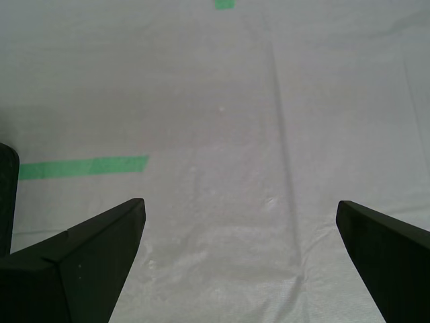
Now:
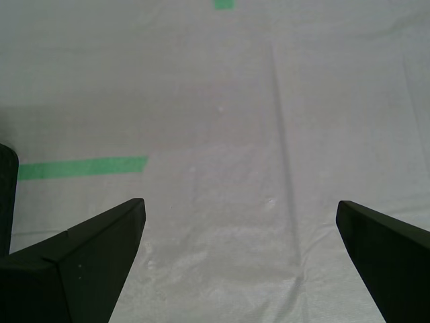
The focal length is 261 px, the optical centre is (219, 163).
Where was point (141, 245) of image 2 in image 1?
[141, 245]
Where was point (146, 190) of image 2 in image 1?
[146, 189]
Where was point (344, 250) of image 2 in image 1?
[344, 250]
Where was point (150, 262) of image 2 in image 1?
[150, 262]
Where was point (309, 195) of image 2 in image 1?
[309, 195]
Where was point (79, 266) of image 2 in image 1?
on the gripper
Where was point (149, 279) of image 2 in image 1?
[150, 279]
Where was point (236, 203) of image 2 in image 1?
[236, 203]
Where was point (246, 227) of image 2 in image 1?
[246, 227]
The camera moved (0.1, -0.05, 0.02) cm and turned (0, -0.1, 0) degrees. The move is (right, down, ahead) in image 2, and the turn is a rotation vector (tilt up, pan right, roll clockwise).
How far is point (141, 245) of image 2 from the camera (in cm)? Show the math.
Match in image 1: (141, 245)
Lens distortion: small
Without the rotation = (141, 245) rotated by (0, 0.1, 0) degrees = (141, 245)
Shift in x = 141 - 141 = 0 px, too small to triangulate
Depth ≈ 28.1 cm
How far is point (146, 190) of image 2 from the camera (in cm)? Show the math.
Match in image 1: (146, 189)
Lens distortion: small
Without the rotation = (146, 189) rotated by (0, 0.1, 0) degrees = (146, 189)
Shift in y = 189 - 190 = -1 px, too small to triangulate
Depth ≈ 29.3 cm
